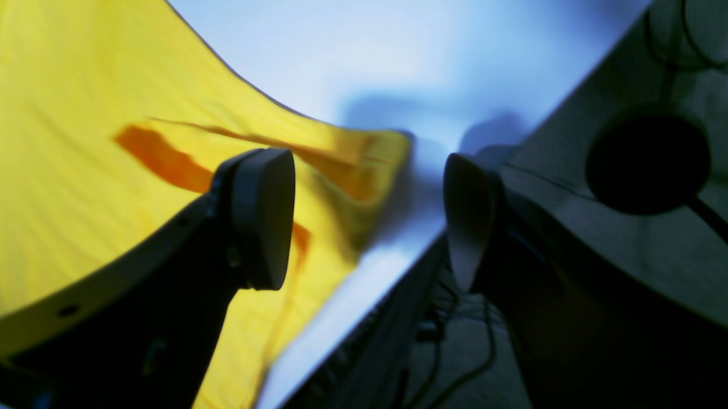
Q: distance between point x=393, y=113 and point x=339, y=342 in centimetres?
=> 13.2
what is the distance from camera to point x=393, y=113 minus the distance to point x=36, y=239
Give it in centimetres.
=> -16.1
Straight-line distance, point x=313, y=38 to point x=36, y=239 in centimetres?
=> 34.0
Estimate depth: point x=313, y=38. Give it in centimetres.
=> 13.7
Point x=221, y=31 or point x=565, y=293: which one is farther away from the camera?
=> point x=221, y=31
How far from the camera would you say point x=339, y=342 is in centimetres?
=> 18.6
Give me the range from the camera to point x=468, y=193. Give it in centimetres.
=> 9.1
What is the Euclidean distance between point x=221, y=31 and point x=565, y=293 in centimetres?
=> 17.2
